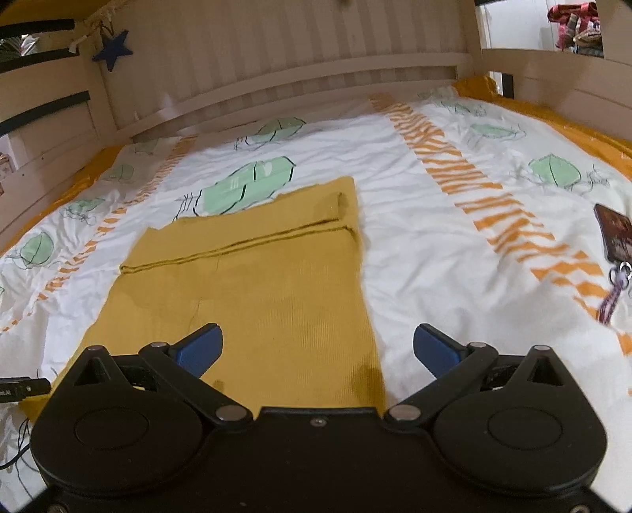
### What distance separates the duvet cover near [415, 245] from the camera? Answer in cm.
30.7 cm

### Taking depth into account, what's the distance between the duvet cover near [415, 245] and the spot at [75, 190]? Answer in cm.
117.4 cm

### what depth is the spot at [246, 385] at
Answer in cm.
19.9 cm

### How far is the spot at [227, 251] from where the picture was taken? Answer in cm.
37.8 cm

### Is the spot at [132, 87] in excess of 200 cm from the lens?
No

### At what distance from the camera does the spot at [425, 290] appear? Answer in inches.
9.7 in

